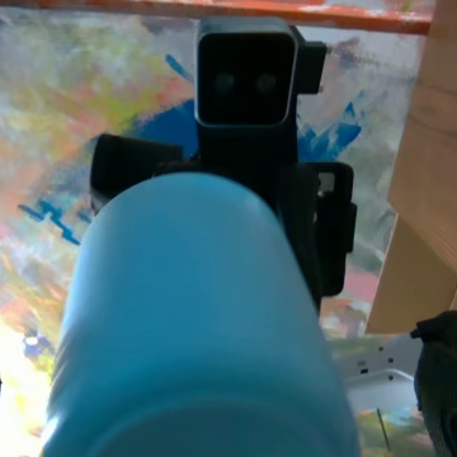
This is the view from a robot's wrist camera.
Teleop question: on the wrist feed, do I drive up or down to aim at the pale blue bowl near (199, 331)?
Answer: up
